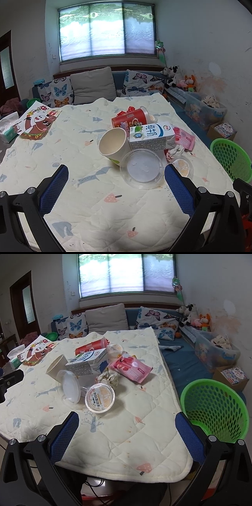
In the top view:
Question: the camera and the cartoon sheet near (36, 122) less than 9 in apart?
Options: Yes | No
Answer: No

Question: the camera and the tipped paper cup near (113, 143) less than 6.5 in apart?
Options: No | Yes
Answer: No

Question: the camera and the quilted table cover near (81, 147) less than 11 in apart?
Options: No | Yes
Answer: No

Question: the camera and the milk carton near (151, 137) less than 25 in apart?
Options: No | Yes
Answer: Yes

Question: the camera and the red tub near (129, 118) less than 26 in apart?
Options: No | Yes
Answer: Yes

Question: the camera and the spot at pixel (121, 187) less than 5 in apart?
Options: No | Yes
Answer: No

